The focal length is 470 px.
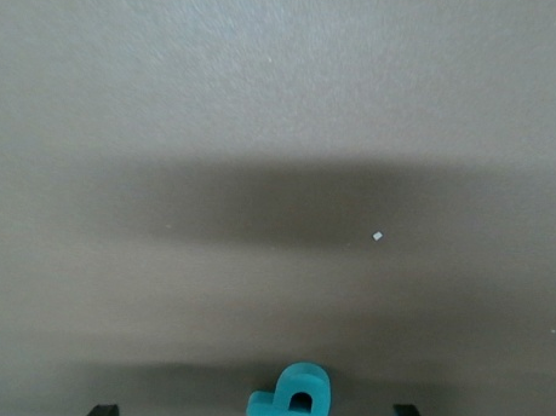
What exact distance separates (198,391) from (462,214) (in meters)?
0.124

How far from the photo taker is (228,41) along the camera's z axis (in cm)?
16.1

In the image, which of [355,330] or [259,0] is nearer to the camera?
[259,0]

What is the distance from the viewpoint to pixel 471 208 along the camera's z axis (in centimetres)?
16.8

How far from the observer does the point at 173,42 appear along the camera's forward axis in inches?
6.35

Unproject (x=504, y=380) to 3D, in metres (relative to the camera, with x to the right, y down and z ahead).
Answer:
(0.091, 0.069, 0.181)

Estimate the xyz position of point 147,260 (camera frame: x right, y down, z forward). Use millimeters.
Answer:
(-49, 20, 176)

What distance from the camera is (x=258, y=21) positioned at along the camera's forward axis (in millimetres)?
159

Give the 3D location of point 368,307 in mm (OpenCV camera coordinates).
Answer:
(35, 38, 177)

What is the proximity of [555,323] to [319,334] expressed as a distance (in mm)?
91

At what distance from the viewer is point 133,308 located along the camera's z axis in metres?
0.180

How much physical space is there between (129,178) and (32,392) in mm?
101

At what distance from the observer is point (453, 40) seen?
0.158 meters

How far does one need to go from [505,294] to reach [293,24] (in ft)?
0.408

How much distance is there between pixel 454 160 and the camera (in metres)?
0.165

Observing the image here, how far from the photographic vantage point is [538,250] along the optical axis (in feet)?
0.558

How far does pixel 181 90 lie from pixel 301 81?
4.1 centimetres

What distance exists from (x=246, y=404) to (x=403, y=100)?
13.2 centimetres

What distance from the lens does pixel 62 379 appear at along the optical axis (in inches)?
7.38
